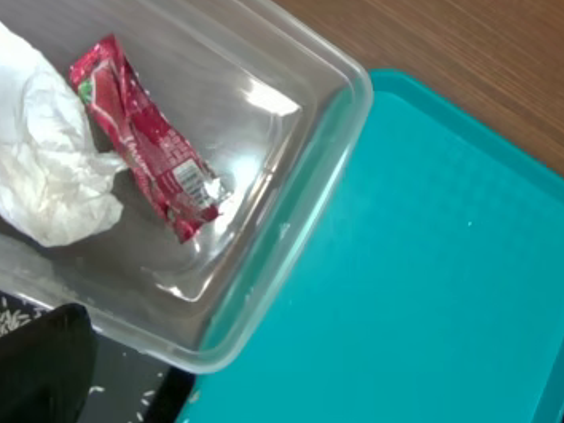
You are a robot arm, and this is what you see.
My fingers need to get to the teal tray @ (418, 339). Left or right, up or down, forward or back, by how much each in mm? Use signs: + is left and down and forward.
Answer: (-57, +240, +229)
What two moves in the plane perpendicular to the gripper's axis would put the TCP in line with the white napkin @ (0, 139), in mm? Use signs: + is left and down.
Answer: (+192, +48)
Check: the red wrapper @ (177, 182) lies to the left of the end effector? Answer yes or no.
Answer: Yes
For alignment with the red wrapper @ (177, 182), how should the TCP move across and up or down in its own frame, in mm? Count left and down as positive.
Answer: (+104, +87)
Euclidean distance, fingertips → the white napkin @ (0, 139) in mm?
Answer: 273
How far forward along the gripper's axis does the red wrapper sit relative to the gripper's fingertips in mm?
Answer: 208
